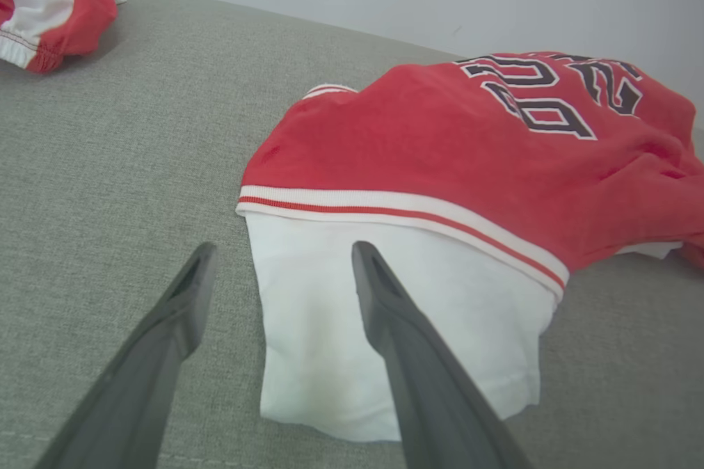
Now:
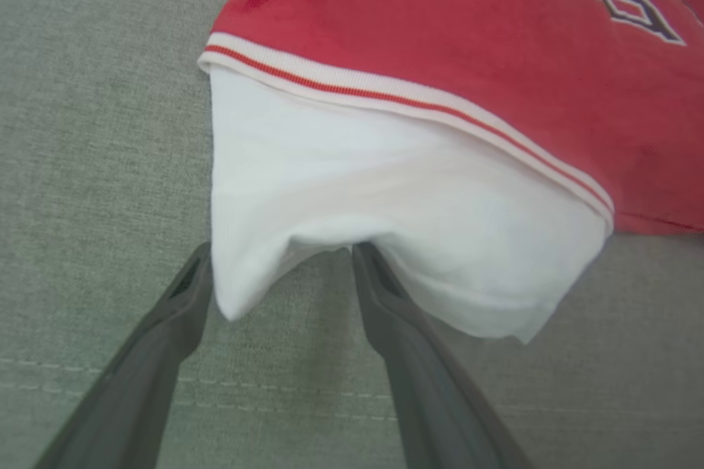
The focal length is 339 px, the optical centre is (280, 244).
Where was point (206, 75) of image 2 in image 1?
[244, 218]
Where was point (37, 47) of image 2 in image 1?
[126, 200]
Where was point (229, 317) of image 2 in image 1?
[267, 413]
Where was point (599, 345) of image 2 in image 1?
[580, 434]
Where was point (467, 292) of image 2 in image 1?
hidden
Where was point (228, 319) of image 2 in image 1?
[267, 415]
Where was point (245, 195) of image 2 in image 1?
[278, 313]
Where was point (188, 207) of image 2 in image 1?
[236, 323]
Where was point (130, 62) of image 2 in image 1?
[192, 210]
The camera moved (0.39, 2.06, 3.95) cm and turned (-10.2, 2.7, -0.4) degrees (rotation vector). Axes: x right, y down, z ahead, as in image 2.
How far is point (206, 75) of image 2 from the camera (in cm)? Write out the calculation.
Same point in image 1: (244, 218)
Lens distortion: small
With the camera's turn undone = (244, 218) rotated by (10.2, -2.7, 0.4) degrees = (227, 155)
Parallax in y = 155 − 75 = 80 px
Pixels from centre = 155 − 244 = -89 px
Depth = (focal length × move down − pixels from centre × move ahead) / parallax = (339 × 2.06 − (-89) × 3.95) / 80 = (698.34 − (-351.55)) / 80 = 1049.89 / 80 = 13.1 cm
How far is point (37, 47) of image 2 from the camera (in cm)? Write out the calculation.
Same point in image 1: (126, 200)
Lens distortion: too large to triangulate
Estimated depth ≈ 12.0 cm
